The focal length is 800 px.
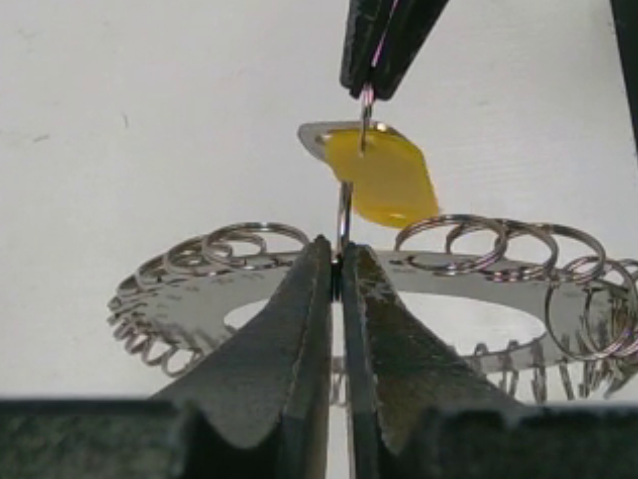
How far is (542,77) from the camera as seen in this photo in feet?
1.671

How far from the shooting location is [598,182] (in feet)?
1.555

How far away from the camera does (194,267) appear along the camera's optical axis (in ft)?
0.636

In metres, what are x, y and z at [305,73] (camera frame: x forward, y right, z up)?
(0.555, -0.009, 0.117)

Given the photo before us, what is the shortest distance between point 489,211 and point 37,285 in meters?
0.304

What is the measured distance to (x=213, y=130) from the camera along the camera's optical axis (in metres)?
0.556

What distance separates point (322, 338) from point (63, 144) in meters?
0.523

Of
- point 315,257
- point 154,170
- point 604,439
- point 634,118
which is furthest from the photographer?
point 154,170

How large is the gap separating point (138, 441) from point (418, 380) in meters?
0.054

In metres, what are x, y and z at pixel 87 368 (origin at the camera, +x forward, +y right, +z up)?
(0.512, -0.145, -0.080)

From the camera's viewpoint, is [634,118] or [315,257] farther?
[634,118]

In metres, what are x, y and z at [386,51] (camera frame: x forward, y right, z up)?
(0.149, 0.013, 0.036)

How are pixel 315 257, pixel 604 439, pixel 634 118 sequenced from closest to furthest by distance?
pixel 604 439 → pixel 315 257 → pixel 634 118

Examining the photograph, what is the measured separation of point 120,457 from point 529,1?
21.66 inches

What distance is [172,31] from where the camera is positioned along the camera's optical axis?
1.972 ft

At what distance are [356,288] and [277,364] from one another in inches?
1.24

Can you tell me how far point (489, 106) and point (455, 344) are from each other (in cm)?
16.0

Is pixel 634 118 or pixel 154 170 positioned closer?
pixel 634 118

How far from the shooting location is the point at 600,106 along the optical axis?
1.613 feet

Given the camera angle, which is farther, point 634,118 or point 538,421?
point 634,118

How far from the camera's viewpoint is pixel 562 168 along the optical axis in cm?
48.3

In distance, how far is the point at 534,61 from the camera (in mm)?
515

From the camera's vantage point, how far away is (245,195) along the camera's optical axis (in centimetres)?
53.1
